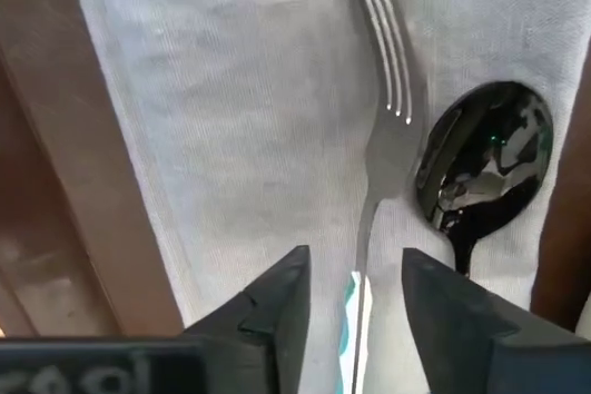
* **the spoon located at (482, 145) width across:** 0.045 metres
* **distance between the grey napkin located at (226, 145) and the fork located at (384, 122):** 0.044 metres
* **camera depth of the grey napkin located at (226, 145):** 0.100 metres
